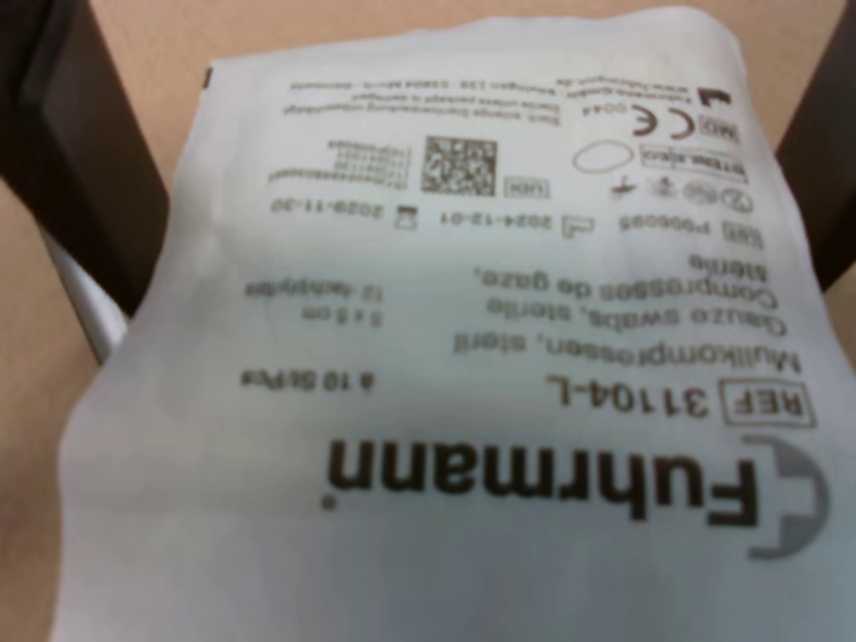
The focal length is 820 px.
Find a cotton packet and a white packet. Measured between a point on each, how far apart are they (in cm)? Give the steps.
Cotton packet: at (468, 363), depth ≈ 7.5 cm
White packet: at (442, 363), depth ≈ 7.5 cm
Gap in the image plane ≈ 0.2 cm
Depth gap = 7.5 − 7.5 = 0.0 cm
Straight-line distance = √(gap in the image plane² + depth gap²) = √(0.2² + 0.0²) = 0.2 cm
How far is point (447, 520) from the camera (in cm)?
6.8
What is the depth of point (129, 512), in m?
0.072
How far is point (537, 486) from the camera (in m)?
0.069
